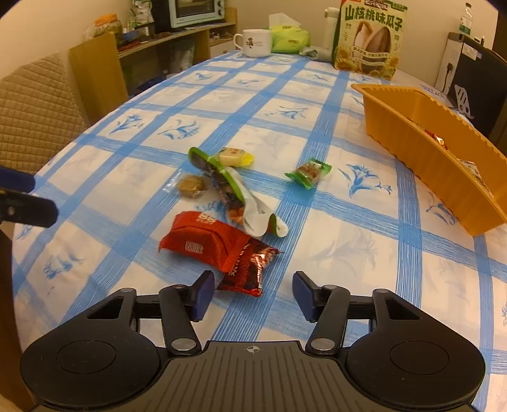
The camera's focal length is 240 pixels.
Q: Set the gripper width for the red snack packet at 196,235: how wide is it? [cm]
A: 3.3 cm.
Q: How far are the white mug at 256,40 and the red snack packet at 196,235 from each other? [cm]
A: 61.2 cm.
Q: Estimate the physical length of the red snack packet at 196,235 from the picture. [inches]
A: 2.2 in.
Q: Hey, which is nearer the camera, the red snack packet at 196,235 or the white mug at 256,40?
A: The red snack packet.
